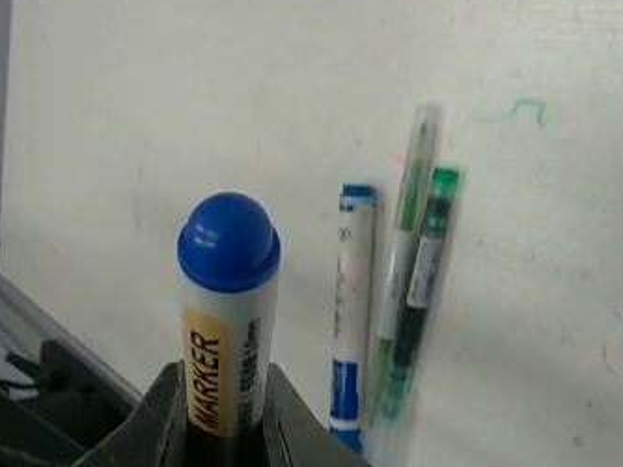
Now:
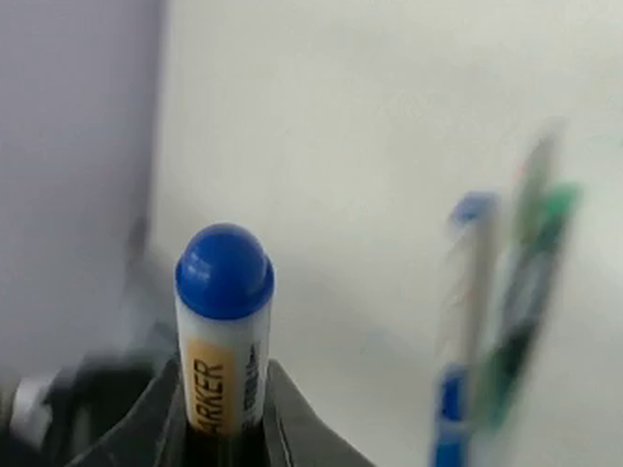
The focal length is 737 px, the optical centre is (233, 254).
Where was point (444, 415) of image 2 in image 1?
[336, 413]
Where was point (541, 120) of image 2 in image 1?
[419, 107]
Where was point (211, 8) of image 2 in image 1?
[61, 16]
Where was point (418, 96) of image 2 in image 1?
[291, 92]
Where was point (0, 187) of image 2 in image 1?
out of view
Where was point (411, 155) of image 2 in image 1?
[286, 153]
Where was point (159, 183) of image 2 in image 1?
[7, 204]
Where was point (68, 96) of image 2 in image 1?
out of view
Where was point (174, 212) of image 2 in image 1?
[25, 233]
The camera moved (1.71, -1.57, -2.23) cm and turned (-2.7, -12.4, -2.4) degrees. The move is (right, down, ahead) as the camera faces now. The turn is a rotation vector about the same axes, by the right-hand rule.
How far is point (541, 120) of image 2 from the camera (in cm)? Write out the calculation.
Same point in image 1: (419, 107)
Lens distortion: small
Corrected for the turn = (419, 107) rotated by (2.7, 12.4, 2.4) degrees = (612, 68)
Disparity in x = 612 - 541 = 71 px
Pixels from centre = 612 - 233 = 379 px
Depth = (focal length * move right - pixels from centre * move ahead) / disparity = (737 * 1.71 - 379 * (-2.23)) / 71 = (1260.27 - (-845.17)) / 71 = 2105.44 / 71 = 29.7 cm
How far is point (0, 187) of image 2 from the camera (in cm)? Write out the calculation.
Same point in image 1: out of view, so can't triangulate
Depth ~ 74.9 cm
